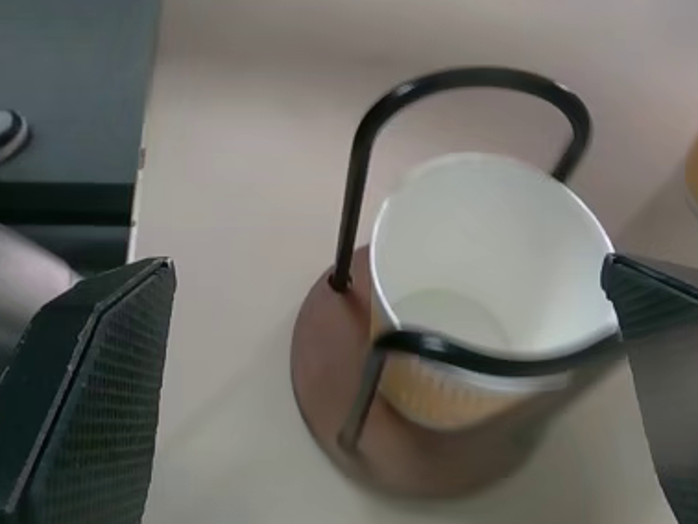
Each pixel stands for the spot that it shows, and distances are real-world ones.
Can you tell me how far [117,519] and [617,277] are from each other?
0.236ft

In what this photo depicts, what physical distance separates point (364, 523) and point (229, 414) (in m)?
0.06

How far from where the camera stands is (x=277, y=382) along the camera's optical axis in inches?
11.23

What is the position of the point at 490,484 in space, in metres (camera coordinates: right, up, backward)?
(0.051, -0.080, -0.270)

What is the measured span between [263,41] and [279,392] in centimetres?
18.5

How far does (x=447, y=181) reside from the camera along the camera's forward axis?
0.21 m

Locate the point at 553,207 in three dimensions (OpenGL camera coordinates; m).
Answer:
(0.057, 0.016, -0.207)

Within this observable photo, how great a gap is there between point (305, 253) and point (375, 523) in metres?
0.11

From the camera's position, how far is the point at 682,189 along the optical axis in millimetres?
341

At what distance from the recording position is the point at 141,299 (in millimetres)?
87

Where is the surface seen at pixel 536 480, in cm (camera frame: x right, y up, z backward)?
(6.8, -8.0, -27.4)

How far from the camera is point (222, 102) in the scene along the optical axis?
34.7 cm

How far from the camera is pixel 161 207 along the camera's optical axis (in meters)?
0.32

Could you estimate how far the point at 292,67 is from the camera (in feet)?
1.19

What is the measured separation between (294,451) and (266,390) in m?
0.03

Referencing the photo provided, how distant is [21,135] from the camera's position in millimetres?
1233

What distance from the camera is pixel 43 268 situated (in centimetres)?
50.3
